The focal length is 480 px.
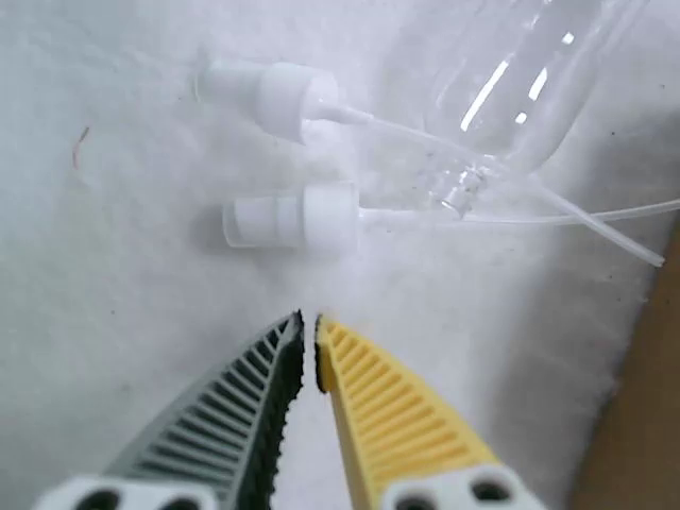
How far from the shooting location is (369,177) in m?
0.158

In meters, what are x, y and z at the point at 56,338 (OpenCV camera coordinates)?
(-0.088, 0.029, 0.156)

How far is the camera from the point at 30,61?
0.519 feet

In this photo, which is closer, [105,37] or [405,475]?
[405,475]

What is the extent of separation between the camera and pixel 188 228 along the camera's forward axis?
158 millimetres

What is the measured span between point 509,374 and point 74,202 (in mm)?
152

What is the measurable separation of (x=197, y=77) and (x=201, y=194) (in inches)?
1.51

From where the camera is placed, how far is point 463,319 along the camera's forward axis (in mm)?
157

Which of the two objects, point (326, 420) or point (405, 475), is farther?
point (326, 420)

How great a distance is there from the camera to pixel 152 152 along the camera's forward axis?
6.22 inches

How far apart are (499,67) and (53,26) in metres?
0.147

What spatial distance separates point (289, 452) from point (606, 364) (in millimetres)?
106

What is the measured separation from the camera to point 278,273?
0.157 metres

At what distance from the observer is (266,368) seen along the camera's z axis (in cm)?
11.2

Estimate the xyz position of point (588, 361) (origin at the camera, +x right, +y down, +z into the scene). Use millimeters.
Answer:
(83, 36, 157)

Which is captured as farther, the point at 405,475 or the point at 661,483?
the point at 661,483

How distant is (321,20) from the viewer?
159 mm

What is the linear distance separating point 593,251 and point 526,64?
6.5 centimetres

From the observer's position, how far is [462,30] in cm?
15.9

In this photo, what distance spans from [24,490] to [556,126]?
20.9 centimetres

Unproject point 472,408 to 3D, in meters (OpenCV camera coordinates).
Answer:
(0.046, 0.051, 0.157)
